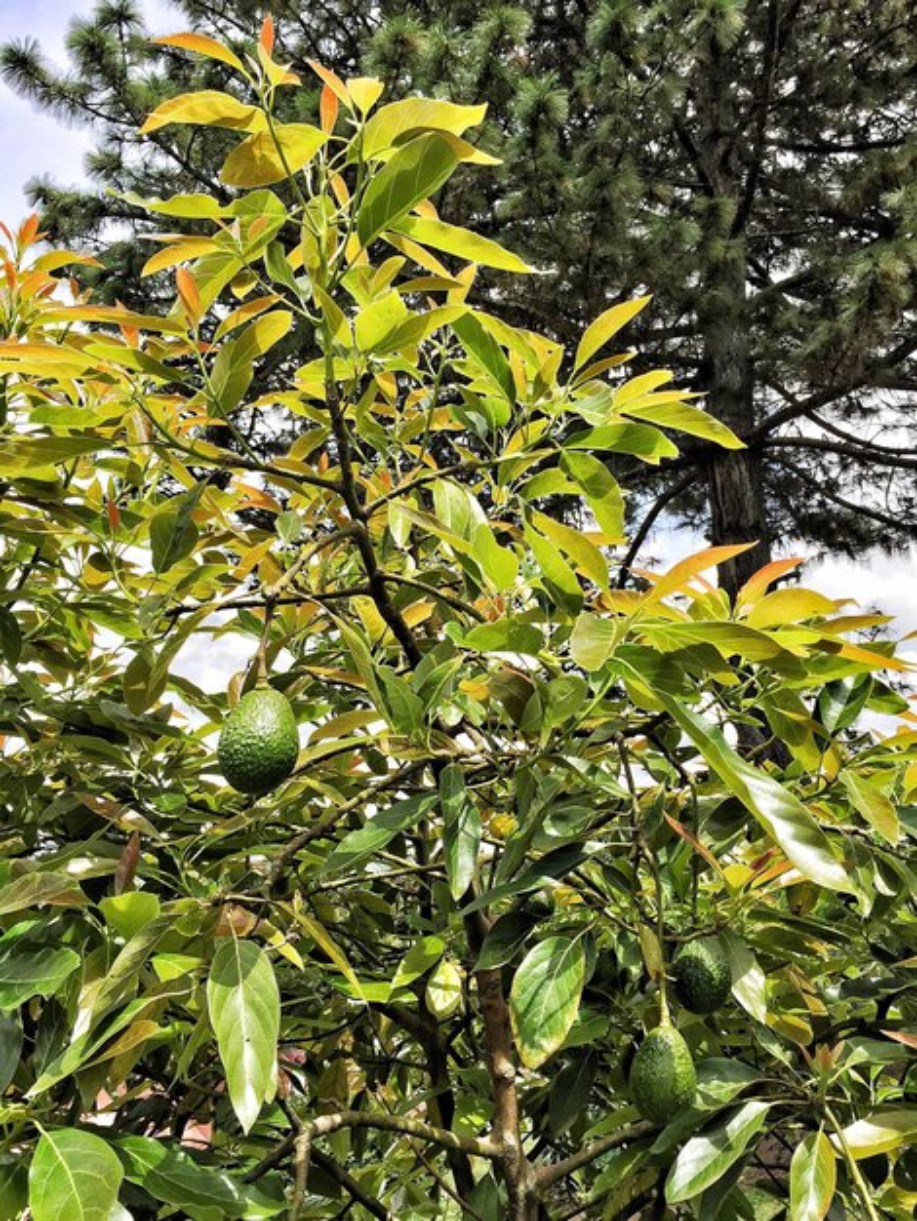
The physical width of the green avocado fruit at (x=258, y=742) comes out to 0.07 m.
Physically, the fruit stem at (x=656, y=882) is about 0.27 m in length.
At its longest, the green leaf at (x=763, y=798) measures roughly 0.25 m.
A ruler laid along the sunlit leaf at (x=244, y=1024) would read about 0.16 m.
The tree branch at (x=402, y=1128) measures 0.02 m across.
